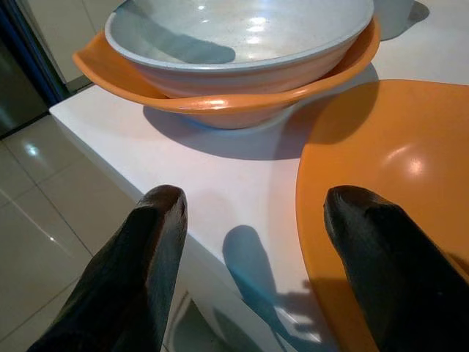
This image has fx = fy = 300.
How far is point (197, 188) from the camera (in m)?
0.182
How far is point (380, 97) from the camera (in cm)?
19.5
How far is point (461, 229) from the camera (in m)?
0.141
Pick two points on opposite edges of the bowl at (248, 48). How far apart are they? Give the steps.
Real size ≈ 12.3 cm
Endpoints: (113, 48), (347, 48)
Size in the image = 347 − 113 = 234 px
